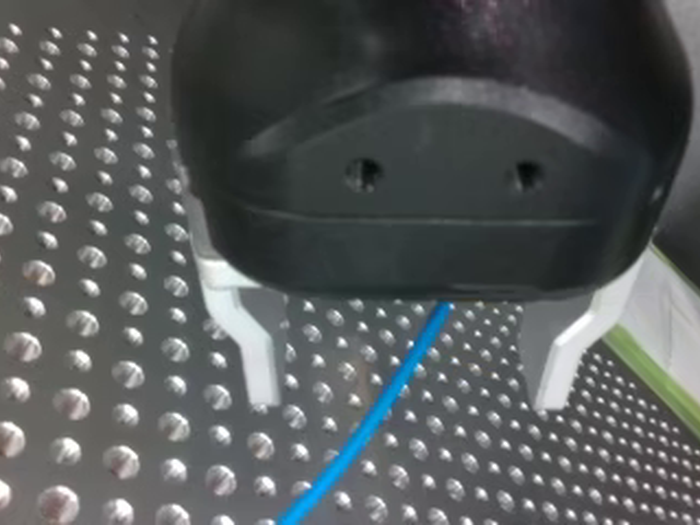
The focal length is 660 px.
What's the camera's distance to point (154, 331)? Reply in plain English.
It's 212 mm away.
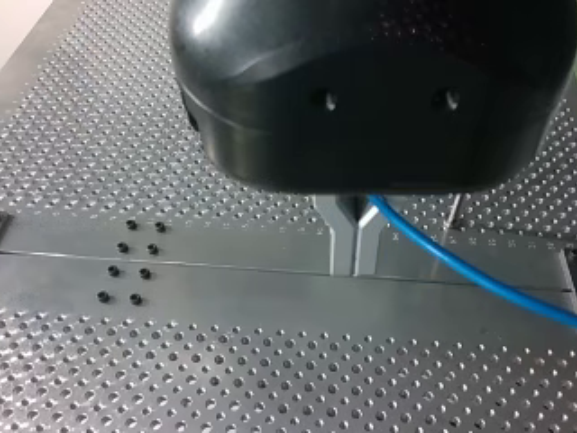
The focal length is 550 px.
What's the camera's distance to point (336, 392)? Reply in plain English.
It's 455 mm away.
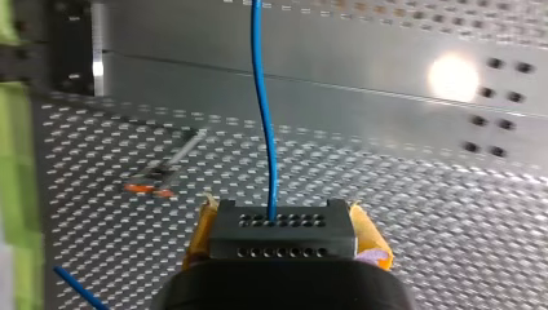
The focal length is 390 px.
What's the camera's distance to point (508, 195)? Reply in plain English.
It's 446 mm away.
